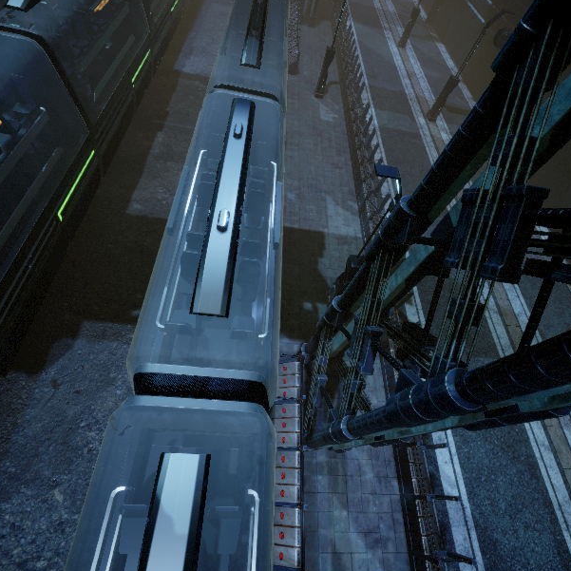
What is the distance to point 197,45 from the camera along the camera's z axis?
22001mm

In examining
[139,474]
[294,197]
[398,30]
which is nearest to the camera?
[139,474]

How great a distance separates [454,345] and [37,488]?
10.6 m

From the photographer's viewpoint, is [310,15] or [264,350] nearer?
[264,350]

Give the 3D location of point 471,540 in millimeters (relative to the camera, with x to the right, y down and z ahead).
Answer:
(5043, 6919, 8193)

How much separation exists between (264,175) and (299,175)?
6.55m

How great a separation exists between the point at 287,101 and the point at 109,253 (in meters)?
13.5

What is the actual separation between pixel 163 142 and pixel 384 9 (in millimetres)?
28866

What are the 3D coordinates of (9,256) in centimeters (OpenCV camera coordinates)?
(-707, -75, 766)

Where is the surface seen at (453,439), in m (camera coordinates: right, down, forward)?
(5.27, 4.85, 9.55)

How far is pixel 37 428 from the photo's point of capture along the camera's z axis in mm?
8453

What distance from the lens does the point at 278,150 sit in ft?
32.9

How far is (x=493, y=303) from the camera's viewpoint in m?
13.0

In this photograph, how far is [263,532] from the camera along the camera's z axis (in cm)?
725

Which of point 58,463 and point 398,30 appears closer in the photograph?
point 58,463

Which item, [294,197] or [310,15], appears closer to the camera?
[294,197]

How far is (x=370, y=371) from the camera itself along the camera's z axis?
5251 millimetres

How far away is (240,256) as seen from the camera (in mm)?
7244

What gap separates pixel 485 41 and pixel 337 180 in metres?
19.1

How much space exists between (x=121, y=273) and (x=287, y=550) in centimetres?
1024

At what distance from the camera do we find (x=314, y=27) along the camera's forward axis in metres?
24.9

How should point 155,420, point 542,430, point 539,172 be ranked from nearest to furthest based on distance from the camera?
point 155,420 < point 542,430 < point 539,172

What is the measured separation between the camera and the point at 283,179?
14.5 metres
